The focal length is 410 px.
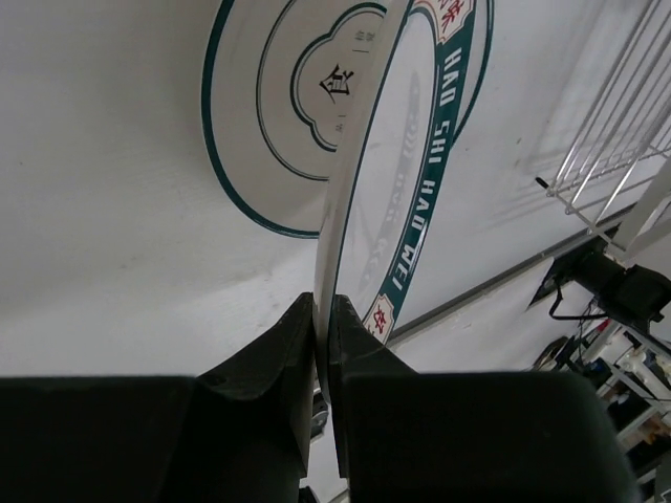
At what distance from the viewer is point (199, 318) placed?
0.273 meters

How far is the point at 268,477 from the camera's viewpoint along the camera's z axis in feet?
0.214

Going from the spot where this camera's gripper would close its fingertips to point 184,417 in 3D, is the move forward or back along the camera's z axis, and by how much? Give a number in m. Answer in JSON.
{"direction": "back", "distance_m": 0.116}

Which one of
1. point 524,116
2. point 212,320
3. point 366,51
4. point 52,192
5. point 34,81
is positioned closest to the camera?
point 34,81

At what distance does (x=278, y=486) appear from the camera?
0.240ft

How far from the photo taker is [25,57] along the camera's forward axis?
14.3cm

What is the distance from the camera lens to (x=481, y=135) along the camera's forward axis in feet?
1.066

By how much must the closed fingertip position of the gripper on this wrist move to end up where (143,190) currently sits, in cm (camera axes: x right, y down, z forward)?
(-8.8, -4.9, 4.7)

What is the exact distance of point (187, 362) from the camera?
29.4 cm

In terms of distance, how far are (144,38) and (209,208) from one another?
0.288ft

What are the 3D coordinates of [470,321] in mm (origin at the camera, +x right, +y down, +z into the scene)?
(185, 90, 577)

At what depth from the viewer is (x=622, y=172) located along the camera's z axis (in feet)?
1.853

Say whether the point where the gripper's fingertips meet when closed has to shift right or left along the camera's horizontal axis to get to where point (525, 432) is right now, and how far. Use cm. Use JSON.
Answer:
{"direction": "right", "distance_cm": 2.0}

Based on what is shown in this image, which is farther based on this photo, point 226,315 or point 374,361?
point 226,315

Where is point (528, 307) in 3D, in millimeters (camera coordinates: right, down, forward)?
(329, 87, 706)

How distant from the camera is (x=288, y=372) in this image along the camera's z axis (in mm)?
78

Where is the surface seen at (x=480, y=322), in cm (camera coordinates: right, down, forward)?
(21.0, 9.6, 60.5)

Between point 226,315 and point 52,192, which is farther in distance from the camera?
point 226,315

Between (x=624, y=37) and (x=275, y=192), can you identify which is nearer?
(x=275, y=192)

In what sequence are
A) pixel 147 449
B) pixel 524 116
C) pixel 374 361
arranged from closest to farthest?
pixel 147 449, pixel 374 361, pixel 524 116

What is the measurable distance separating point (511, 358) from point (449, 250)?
58.5cm

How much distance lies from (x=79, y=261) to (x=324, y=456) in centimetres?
46.6

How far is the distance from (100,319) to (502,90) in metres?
0.312

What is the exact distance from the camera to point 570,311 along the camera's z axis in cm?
90.5

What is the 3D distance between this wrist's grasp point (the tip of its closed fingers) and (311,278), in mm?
167

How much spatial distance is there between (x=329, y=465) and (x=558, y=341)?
2.419 ft

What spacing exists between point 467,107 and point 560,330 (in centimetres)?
91.3
